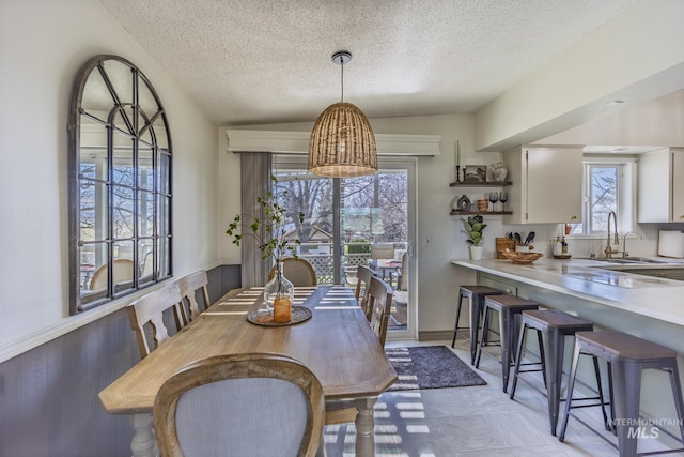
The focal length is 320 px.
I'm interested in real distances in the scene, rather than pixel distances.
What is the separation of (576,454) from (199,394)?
217 cm

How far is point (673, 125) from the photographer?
3340 mm

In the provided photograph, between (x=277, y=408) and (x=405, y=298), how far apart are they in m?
3.05

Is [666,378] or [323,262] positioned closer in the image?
[666,378]

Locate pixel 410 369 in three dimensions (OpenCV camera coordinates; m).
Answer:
(0.61, 1.25, 2.86)

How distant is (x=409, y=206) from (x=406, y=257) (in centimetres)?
58

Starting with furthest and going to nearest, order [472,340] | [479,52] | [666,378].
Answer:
[472,340]
[479,52]
[666,378]

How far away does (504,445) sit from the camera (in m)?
1.89

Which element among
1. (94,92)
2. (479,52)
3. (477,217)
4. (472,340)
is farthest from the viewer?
(477,217)

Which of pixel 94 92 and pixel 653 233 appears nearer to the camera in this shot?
pixel 94 92

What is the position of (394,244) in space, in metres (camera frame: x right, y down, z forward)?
(0.59, 0.18, 3.60)

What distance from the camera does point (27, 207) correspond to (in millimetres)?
1109

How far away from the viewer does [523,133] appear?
2826mm

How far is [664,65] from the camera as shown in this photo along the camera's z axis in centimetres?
161

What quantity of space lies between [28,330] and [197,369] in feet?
2.78

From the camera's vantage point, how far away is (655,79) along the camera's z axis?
1.73m

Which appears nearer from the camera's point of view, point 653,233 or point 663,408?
point 663,408

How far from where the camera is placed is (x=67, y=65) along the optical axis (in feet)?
4.30

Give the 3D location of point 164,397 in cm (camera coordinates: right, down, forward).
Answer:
(-39, 37, 71)

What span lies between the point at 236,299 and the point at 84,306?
1.06 meters

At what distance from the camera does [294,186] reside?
346cm

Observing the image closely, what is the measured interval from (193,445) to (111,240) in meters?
1.16

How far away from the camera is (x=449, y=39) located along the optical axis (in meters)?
2.05
